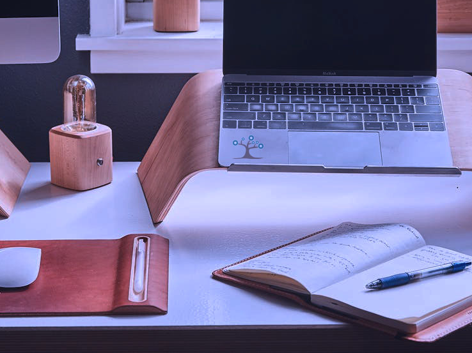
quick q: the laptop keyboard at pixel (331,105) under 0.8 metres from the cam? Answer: nope
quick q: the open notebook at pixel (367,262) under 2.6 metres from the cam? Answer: yep
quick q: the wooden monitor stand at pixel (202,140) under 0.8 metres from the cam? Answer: nope
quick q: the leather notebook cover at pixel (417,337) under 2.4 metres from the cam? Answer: yep
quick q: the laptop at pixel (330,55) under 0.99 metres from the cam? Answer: nope
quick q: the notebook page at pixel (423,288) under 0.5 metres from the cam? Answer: nope
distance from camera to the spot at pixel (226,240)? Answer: 1.30 metres
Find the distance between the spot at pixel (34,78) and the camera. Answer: 1.66 metres
